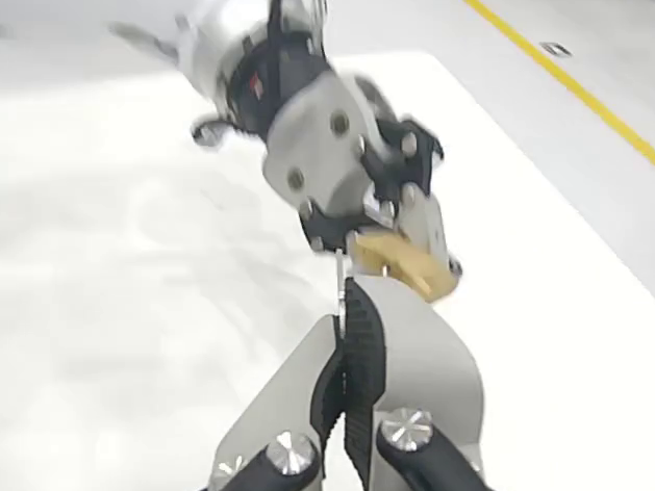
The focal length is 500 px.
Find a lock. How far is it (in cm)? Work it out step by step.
Pixel: (407, 262)
Opposite edges: (352, 239), (455, 288)
Size in the image = √((455 − 352)² + (288 − 239)²) = 114 px
Real size ≈ 5.7 cm
Depth = focal length × real size ÷ size in the image = 500 × 5.7 ÷ 114 = 25.0 cm
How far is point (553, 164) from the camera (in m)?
1.735
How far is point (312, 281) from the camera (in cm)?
41.7
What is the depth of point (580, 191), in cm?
165.8
